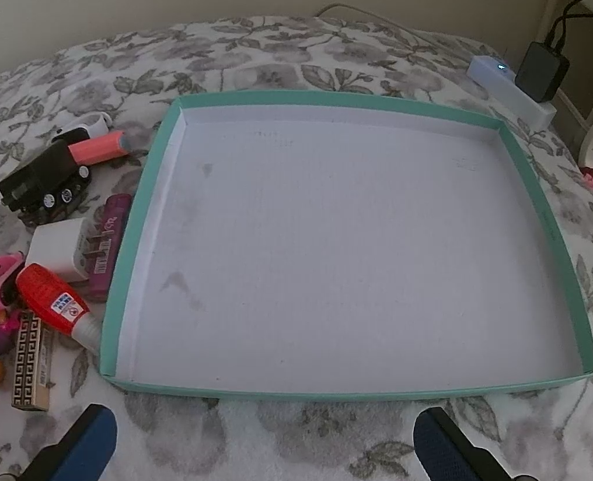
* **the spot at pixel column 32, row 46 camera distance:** 45.3 cm
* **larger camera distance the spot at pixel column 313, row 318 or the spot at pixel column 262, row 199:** the spot at pixel column 262, row 199
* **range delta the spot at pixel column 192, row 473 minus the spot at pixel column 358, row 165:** -12.3 cm
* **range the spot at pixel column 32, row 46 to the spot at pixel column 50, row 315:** 59.4 cm
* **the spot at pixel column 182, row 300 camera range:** 20.6 cm
